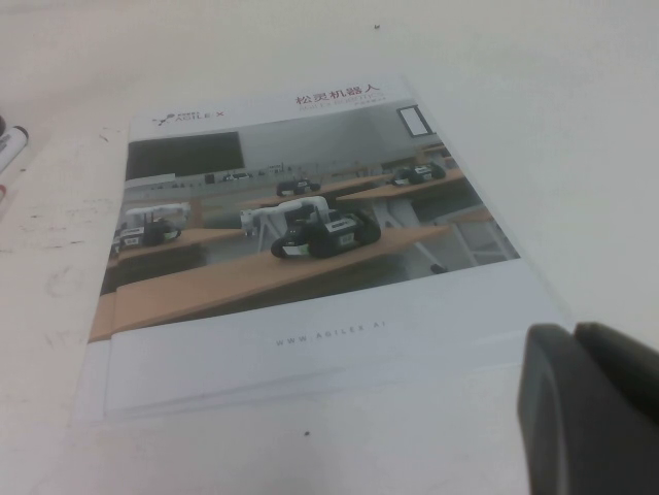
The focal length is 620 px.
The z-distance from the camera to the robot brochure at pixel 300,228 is 37 cm.
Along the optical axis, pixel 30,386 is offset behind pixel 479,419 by 4 cm.
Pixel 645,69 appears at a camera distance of 48 cm.
